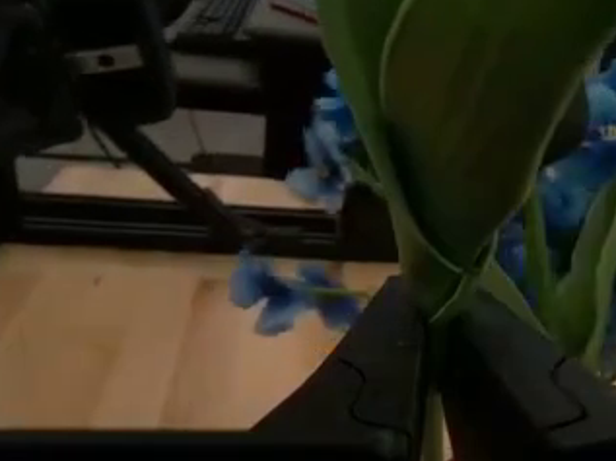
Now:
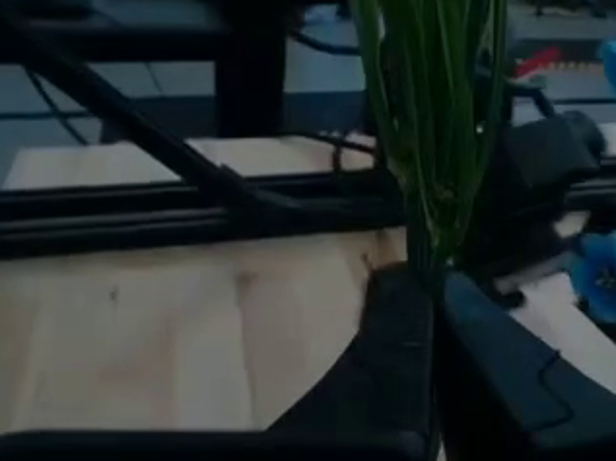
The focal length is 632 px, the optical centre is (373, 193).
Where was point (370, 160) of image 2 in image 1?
[341, 204]
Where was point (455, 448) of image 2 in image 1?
on the gripper
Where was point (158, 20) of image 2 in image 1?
[206, 75]
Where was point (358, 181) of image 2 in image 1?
[330, 220]
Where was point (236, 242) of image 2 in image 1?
[211, 255]
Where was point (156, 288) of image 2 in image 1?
[132, 281]
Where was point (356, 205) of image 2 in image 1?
[320, 238]
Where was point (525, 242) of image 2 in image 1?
moved
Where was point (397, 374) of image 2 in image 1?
on the gripper
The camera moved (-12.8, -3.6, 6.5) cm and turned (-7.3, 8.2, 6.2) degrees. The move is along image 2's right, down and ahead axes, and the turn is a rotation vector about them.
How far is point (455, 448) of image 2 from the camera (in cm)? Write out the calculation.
In image 1: it moves with the camera, so can't triangulate
Depth ≈ 8.6 cm
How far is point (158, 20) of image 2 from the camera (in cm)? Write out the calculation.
In image 1: (206, 75)
Lens distortion: small
Without the rotation = (206, 75) rotated by (7.3, -8.2, -6.2) degrees = (80, 6)
Parallax in x = 80 - 158 = -78 px
Pixels from centre = 80 - 373 = -293 px
Depth = (focal length · move right - pixels from centre · move ahead) / parallax = (632 · (-12.8) - (-293) · 6.5) / (-78) = (-8089.6 - (-1904.5)) / (-78) = -6185.1 / (-78) = 79.3 cm
